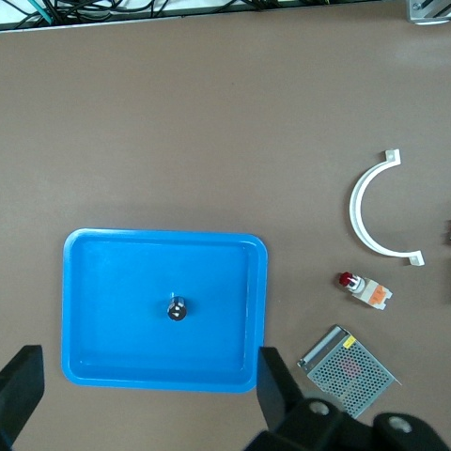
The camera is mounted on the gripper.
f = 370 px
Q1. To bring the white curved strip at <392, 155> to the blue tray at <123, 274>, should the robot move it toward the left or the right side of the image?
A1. left

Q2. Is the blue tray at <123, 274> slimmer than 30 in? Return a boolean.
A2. True

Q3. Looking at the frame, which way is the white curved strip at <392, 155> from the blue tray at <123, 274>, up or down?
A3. up

